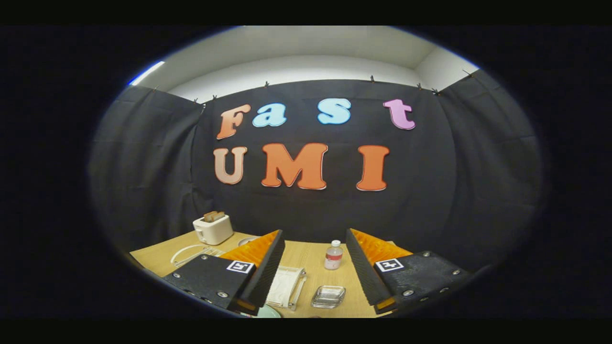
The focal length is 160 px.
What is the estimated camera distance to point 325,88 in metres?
0.724

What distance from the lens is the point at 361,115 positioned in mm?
703

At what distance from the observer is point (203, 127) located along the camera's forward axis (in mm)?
873

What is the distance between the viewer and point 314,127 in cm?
74.7

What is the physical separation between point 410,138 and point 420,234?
0.600 meters

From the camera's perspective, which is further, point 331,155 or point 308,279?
point 331,155

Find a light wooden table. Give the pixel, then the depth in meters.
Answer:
(310, 263), 0.596 meters

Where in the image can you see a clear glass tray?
(328, 297)

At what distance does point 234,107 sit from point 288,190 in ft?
2.333

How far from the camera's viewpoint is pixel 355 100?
70.1 cm

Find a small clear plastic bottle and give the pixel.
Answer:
(333, 255)

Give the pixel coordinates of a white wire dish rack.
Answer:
(285, 287)

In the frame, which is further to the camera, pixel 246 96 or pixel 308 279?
pixel 246 96

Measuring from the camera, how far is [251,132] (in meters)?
0.816

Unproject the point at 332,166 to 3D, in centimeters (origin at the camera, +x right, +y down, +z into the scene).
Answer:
(10.6, -6.5, 74.4)

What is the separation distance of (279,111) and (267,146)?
0.235 metres

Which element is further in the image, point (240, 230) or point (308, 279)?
point (240, 230)

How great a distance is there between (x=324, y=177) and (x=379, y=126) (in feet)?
1.330

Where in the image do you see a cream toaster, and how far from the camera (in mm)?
(213, 228), 611 mm

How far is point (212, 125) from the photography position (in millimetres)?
878

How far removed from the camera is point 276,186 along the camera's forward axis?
0.805 meters

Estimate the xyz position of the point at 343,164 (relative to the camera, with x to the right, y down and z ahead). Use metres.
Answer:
(0.156, -0.078, 0.735)
